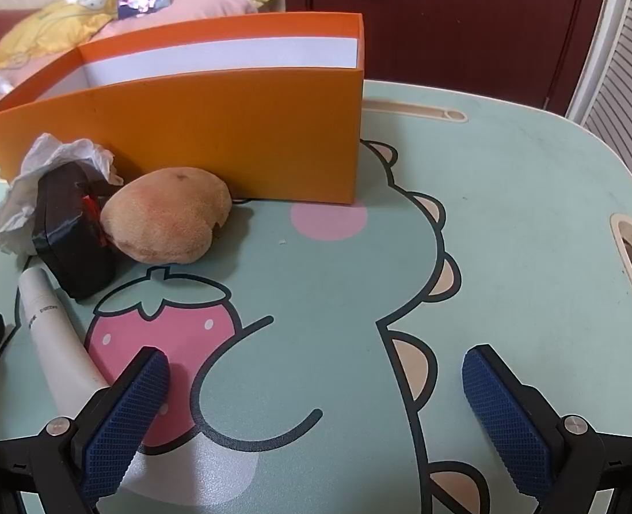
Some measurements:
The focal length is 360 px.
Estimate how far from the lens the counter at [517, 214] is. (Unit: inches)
Close to 7 in.
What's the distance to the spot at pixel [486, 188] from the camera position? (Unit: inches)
Roughly 7 in from the viewpoint.
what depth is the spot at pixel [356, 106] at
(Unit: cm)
Somewhere near 13 cm.
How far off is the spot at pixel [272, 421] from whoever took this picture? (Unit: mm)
It's about 104 mm away.
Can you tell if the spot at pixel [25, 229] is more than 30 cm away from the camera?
no
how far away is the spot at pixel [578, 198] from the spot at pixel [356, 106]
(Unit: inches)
Roughly 6 in in a straight line.
